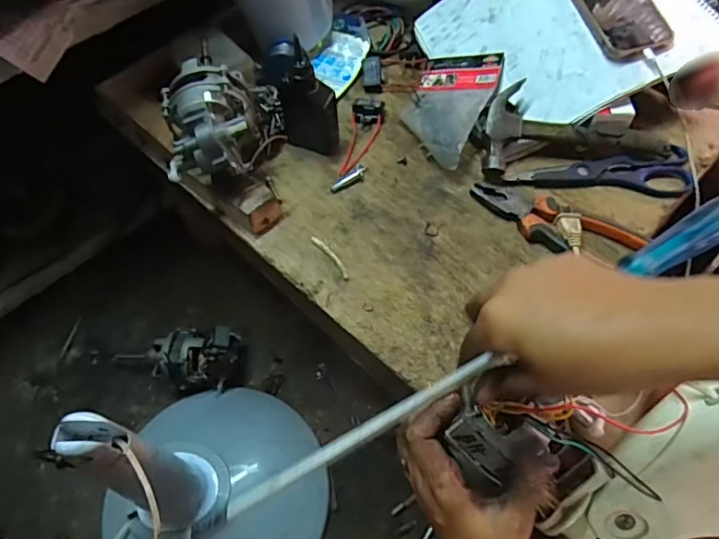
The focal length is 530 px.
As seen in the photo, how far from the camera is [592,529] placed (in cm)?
40.0

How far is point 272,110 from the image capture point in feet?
1.983

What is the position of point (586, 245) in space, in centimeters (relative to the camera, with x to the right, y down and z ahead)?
(23.4, -2.4, 55.1)

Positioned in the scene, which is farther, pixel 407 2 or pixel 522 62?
pixel 407 2

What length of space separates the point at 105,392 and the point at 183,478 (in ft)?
0.798

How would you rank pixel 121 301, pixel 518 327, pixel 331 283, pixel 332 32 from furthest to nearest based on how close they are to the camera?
pixel 121 301 > pixel 332 32 > pixel 331 283 > pixel 518 327

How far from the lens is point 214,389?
799 millimetres

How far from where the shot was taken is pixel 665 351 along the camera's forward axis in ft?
0.807

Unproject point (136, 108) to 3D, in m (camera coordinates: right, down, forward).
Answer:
(-0.261, -0.188, 0.619)

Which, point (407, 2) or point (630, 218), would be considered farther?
point (407, 2)

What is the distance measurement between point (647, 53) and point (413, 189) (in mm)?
293

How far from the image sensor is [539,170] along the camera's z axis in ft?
1.984

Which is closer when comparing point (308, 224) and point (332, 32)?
point (308, 224)

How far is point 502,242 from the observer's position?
0.555m

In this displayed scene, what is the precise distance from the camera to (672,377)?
0.247 meters

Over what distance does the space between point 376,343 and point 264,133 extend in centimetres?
27.7

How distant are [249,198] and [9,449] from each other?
21.97 inches

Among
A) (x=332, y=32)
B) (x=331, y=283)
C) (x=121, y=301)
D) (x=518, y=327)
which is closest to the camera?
(x=518, y=327)

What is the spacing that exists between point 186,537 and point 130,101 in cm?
52.3

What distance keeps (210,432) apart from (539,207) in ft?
1.717

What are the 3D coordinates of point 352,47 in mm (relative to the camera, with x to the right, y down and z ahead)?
(-10, -289, 692)

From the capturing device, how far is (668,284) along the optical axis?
0.855 feet

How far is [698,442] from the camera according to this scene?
0.352m
